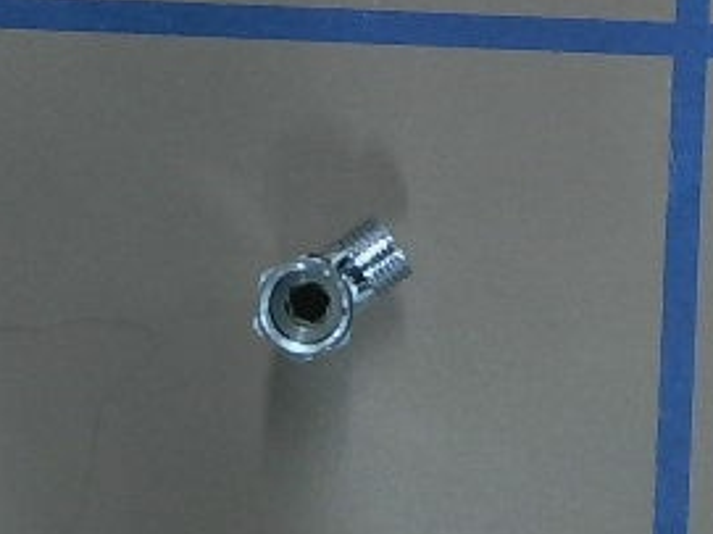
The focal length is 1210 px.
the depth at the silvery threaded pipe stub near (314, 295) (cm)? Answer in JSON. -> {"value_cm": 31.1}
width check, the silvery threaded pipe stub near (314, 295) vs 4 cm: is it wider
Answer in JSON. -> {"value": false}
